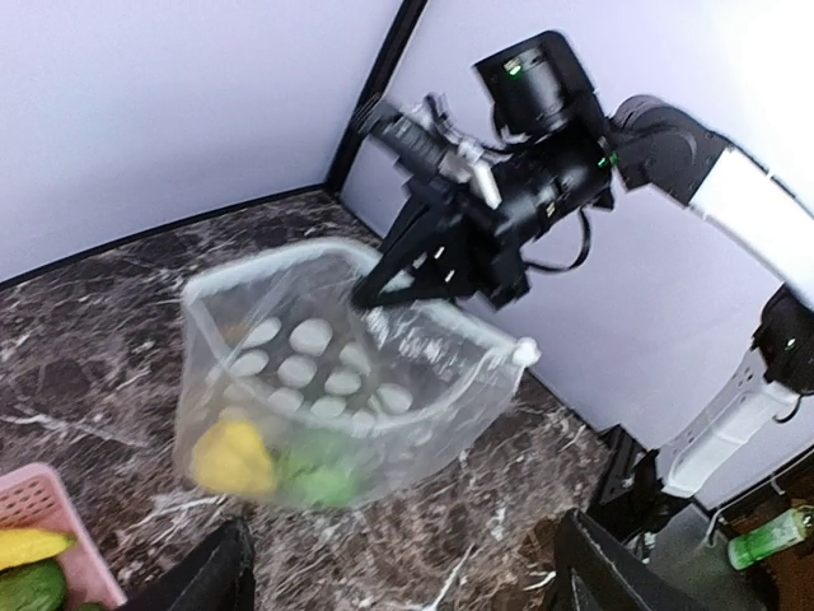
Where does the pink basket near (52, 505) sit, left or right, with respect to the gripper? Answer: Left
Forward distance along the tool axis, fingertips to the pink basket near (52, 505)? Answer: Roughly 0.11 m
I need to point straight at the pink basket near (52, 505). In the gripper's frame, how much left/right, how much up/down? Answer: Left by 0.30 m; down by 0.18 m
